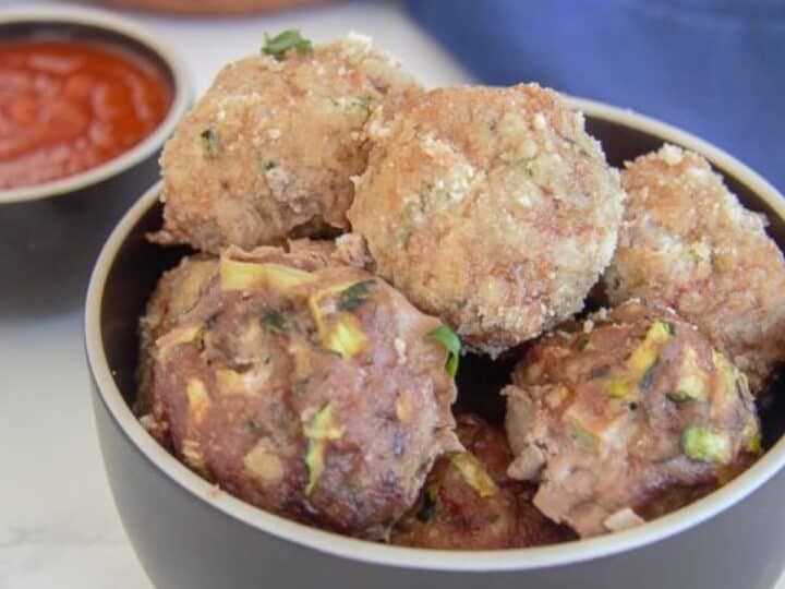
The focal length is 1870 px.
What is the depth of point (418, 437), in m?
0.265
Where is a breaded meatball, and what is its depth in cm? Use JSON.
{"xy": [306, 389], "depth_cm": 26.2}
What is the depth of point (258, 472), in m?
0.264
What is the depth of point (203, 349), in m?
0.271
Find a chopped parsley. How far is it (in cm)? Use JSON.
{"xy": [449, 346], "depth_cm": 26.7}
